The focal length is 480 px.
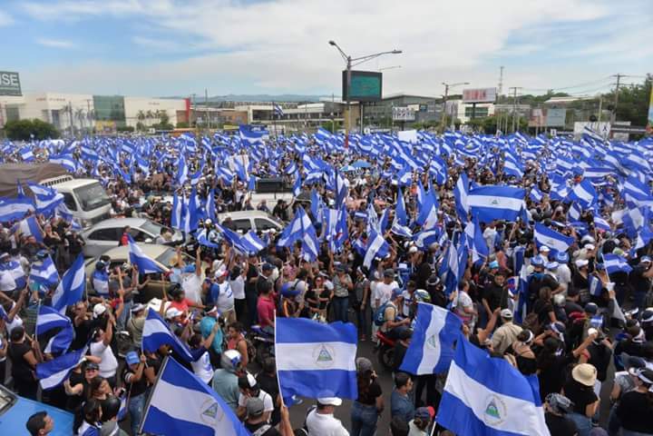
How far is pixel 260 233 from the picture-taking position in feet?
39.5

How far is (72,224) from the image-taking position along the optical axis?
1294 centimetres

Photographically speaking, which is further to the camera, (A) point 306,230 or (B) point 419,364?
(A) point 306,230

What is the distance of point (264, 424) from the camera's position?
417cm

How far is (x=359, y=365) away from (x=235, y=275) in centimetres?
418

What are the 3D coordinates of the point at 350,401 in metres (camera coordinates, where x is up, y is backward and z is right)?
(-2.55, -6.73, 0.33)

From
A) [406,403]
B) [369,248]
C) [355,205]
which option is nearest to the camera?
[406,403]

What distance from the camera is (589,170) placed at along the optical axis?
17.1m

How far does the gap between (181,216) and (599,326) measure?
31.1ft

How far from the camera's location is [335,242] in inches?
416

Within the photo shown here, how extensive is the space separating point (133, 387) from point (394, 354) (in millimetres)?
2976

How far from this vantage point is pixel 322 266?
9625 mm

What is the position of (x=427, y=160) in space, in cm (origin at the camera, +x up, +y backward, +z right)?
(295, -2470, 517)

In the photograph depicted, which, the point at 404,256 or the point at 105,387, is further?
the point at 404,256

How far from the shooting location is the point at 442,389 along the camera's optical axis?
575cm

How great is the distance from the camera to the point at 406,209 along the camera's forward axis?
14664 mm

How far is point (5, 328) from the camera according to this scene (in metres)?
6.22

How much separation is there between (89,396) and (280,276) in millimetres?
4020

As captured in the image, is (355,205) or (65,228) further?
(355,205)

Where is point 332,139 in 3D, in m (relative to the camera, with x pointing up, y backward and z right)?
(5.44, -33.50, 0.41)

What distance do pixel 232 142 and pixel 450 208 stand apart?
88.2 ft

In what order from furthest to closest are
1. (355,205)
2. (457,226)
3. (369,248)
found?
(355,205) > (457,226) > (369,248)

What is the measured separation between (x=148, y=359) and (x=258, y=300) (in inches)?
84.4
